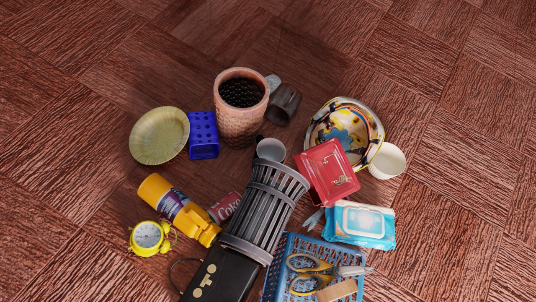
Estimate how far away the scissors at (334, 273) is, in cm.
91.9
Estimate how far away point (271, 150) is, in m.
1.06
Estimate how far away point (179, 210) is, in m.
0.94
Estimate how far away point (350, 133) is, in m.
1.07
